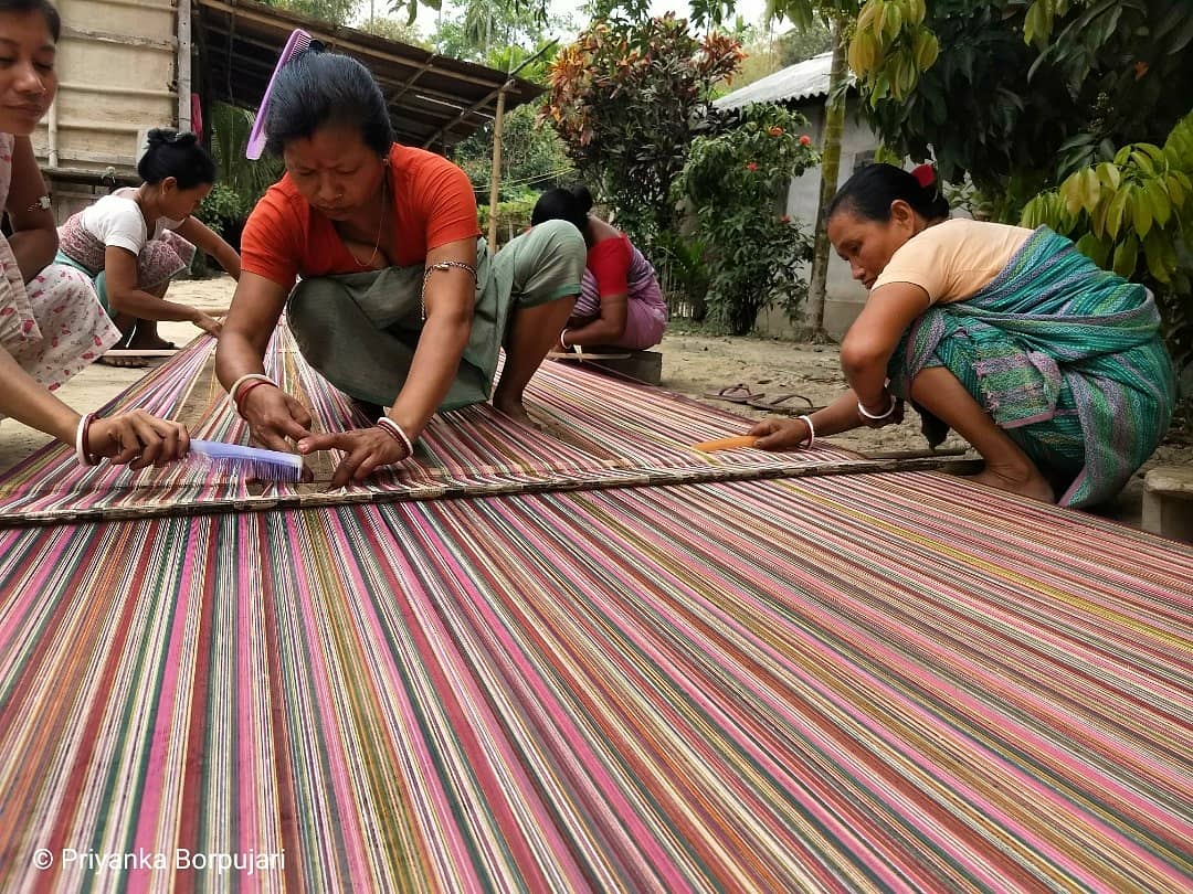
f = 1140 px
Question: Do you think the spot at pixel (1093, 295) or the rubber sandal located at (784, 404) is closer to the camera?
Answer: That's the spot at pixel (1093, 295).

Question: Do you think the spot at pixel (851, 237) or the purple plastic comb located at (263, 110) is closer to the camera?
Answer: That's the purple plastic comb located at (263, 110).

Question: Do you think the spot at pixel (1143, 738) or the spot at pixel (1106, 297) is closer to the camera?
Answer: That's the spot at pixel (1143, 738).

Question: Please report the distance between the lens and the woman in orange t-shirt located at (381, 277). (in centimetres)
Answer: Close to 182 centimetres.

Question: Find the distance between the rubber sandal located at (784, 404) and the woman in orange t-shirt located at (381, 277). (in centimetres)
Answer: Estimated: 134 centimetres.

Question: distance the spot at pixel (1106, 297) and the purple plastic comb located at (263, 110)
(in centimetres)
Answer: They're about 122 centimetres apart.

